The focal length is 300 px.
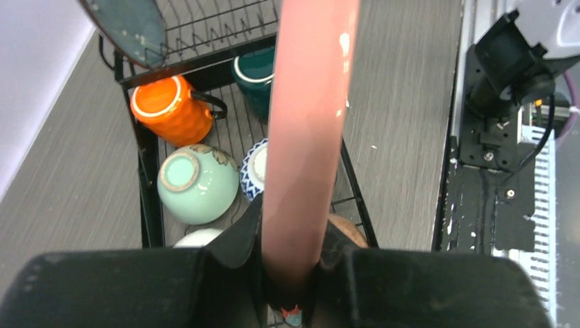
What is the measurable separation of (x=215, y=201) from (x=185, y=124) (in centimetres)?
11.6

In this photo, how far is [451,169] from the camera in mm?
407

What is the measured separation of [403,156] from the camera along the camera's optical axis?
428 mm

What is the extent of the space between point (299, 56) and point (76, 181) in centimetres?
57.9

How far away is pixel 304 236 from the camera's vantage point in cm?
7.5

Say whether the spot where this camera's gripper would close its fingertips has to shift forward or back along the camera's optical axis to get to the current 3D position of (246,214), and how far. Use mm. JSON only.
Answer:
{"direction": "back", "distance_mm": 38}

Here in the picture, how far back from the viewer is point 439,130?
0.431 meters

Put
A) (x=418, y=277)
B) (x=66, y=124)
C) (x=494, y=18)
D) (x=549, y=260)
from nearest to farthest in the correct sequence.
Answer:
(x=418, y=277), (x=549, y=260), (x=494, y=18), (x=66, y=124)

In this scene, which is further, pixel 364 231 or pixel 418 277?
pixel 364 231

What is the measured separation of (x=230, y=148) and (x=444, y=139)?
12.43 inches

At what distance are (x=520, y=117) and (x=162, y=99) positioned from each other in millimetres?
491

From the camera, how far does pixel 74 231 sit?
1.554ft

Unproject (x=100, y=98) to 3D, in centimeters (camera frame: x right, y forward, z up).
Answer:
(-36.0, 55.7, 12.7)

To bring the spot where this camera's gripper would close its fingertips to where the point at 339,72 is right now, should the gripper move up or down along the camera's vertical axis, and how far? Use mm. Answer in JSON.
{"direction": "up", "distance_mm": 38}

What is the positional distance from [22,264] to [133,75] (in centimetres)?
36.5

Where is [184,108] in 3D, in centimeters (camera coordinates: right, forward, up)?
(-14.0, 39.0, 7.5)

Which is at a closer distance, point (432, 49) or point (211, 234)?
point (211, 234)

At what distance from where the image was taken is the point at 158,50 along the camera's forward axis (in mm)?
431

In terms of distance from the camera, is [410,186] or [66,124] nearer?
[410,186]

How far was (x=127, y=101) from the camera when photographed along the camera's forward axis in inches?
16.12

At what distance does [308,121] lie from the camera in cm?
6.4

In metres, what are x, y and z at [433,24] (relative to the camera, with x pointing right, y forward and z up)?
(0.241, 0.492, 0.236)

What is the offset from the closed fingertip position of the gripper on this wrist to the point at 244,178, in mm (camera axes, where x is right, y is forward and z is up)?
(-55, 232, 1)

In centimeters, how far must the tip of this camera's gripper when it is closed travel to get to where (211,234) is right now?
24.2

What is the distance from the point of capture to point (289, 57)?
2.45 inches

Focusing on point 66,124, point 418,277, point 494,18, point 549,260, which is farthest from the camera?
point 66,124

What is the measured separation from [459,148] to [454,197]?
0.233ft
